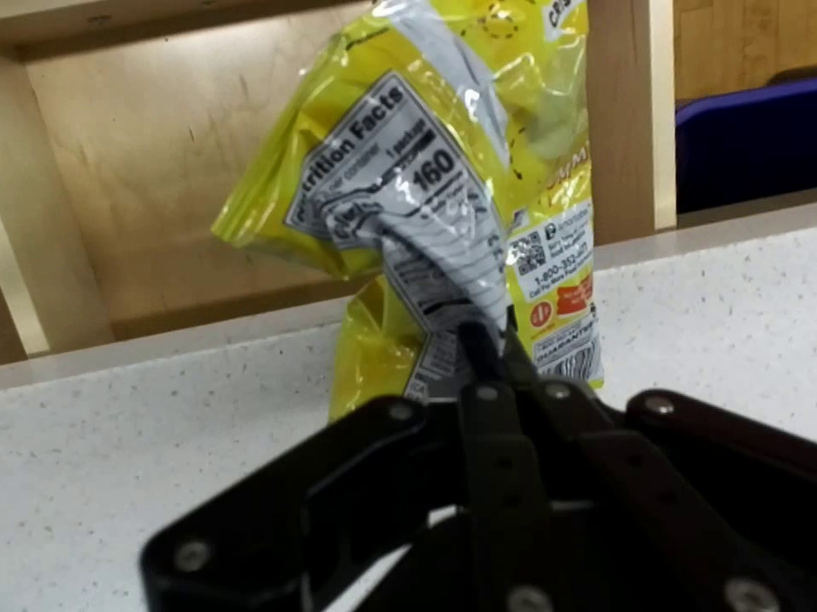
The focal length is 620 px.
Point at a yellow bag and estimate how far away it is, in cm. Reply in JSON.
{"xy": [419, 175], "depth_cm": 13.6}
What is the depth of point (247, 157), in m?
0.404
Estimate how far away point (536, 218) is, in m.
0.165
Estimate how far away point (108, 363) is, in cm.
28.2
